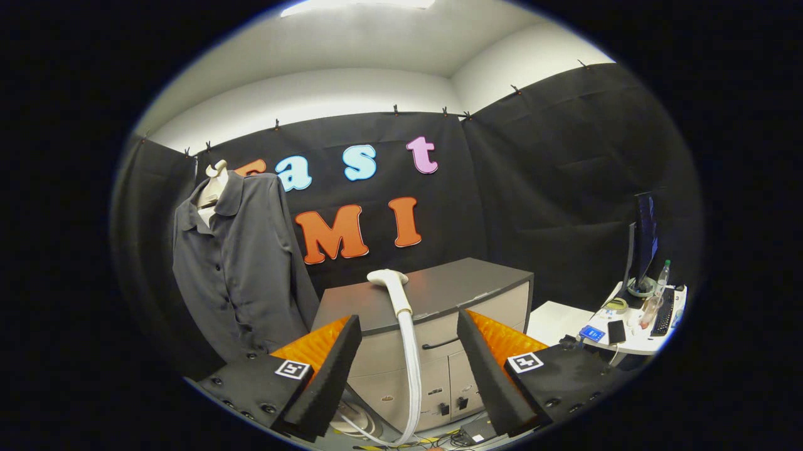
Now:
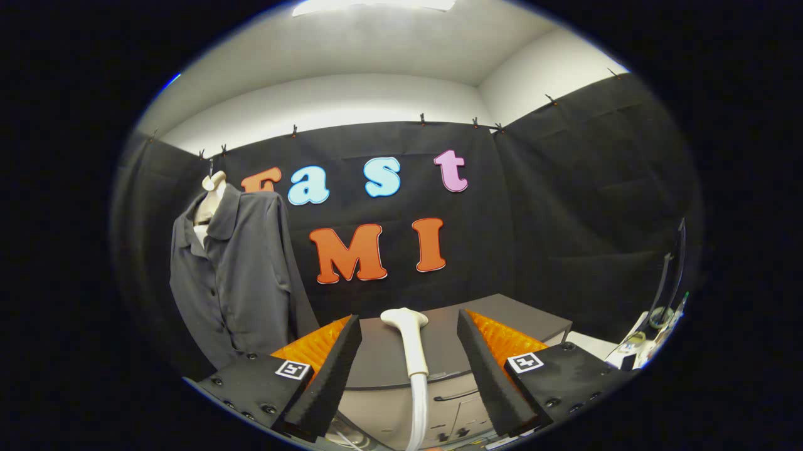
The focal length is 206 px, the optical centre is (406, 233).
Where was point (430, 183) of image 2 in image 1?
[403, 167]
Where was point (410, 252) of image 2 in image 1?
[388, 229]
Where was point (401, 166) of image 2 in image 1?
[376, 153]
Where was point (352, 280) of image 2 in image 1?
[337, 259]
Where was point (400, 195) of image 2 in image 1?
[376, 178]
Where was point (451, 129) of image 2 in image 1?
[422, 118]
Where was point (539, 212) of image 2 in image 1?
[506, 190]
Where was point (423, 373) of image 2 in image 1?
[408, 309]
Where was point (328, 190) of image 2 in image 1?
[310, 177]
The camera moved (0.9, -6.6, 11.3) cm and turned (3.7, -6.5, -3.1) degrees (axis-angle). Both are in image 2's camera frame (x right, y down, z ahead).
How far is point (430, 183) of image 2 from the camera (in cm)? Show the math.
Same point in image 1: (403, 167)
Lens distortion: too large to triangulate
Estimated depth ≈ 117.0 cm
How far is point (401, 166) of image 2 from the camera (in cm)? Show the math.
Same point in image 1: (376, 153)
Lens distortion: too large to triangulate
Estimated depth ≈ 114.6 cm
